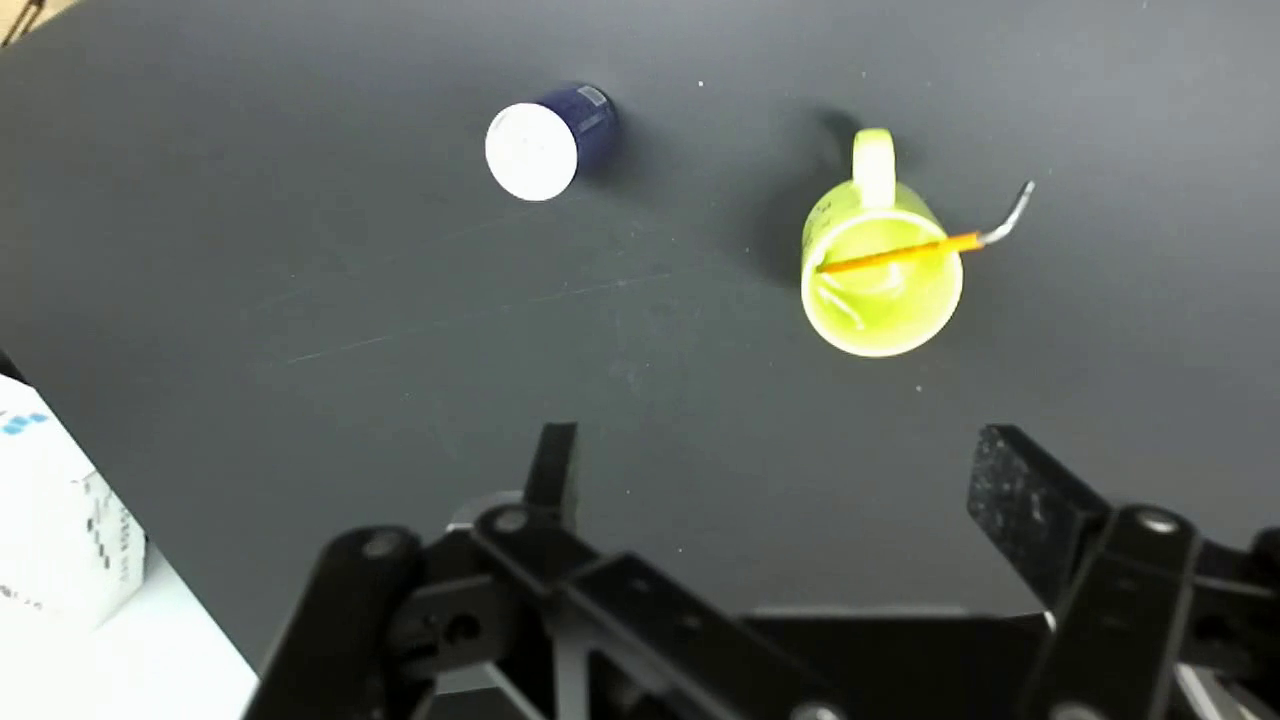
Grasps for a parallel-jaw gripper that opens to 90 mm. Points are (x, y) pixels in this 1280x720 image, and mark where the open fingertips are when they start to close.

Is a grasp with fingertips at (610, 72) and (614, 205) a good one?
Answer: No

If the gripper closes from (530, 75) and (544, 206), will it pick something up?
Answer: Yes

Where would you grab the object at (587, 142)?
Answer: [[516, 84], [578, 198]]

